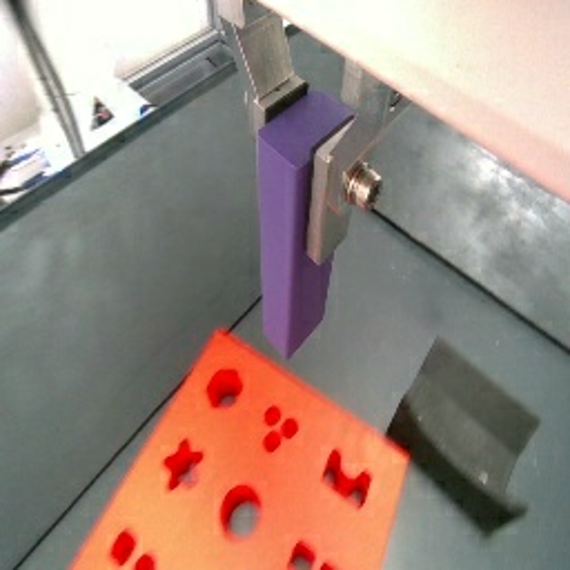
**Question:** In the actual world, the surface at (x=404, y=510) is how far from the surface at (x=348, y=335)?
**Answer:** About 16.7 centimetres apart.

**Question:** How far from the camera would you say the surface at (x=348, y=335) is?
**Answer:** The surface at (x=348, y=335) sits about 46.1 centimetres away.

**Question:** Please tell me the depth of the surface at (x=103, y=61) as seen from the camera.
**Answer:** 49.3 centimetres or so.

**Question:** The surface at (x=56, y=310) is less than 20 centimetres from camera, true?
**Answer:** No.

**Question:** Tell me the distance from the viewpoint to the surface at (x=404, y=510).
**Answer:** Approximately 35.9 centimetres.

**Question:** Give me the direct distance from the surface at (x=56, y=310) to the surface at (x=168, y=272).
**Answer:** Straight line: 11.8 centimetres.

